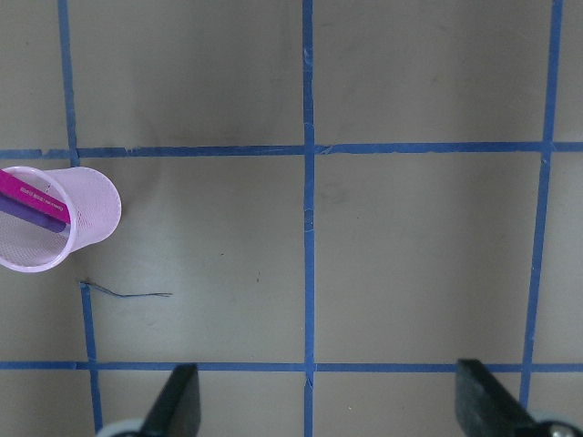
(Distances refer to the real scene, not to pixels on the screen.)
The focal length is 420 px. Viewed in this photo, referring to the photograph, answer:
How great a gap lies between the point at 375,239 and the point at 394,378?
16.0 cm

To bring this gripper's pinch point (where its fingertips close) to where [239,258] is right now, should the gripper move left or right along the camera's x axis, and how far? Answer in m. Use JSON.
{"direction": "left", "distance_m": 0.070}

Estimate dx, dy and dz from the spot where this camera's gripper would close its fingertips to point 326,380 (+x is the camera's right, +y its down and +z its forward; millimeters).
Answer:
(25, 123, 314)

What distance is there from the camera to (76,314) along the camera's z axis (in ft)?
1.550

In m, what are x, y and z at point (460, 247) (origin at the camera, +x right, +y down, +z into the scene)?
(0.175, 0.030, 0.444)

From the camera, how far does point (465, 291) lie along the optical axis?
0.452 metres

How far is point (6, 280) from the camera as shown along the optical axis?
0.469 m

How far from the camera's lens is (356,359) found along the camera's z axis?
1.540ft

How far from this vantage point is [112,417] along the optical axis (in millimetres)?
492

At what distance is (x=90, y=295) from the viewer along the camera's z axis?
18.42 inches

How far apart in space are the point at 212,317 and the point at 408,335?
0.215 meters

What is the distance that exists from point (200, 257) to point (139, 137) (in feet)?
0.459

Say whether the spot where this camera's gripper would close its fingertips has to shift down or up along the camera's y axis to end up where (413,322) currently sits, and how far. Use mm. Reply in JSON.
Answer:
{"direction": "down", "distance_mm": 56}

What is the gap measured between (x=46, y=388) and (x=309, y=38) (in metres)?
0.486

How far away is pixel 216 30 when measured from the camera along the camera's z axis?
41.6cm

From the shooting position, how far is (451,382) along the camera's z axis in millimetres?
470

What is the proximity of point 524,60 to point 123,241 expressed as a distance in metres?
0.447

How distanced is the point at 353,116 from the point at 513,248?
8.51 inches

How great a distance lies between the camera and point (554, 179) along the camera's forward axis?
0.428 m

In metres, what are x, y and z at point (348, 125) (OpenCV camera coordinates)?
(0.055, -0.094, 0.427)

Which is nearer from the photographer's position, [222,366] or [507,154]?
[507,154]

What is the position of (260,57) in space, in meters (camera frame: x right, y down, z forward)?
(-0.032, -0.159, 0.419)

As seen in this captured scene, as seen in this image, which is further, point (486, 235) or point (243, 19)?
point (486, 235)

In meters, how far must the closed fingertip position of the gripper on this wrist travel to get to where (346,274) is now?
0.297

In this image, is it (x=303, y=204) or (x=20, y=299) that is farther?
(x=20, y=299)
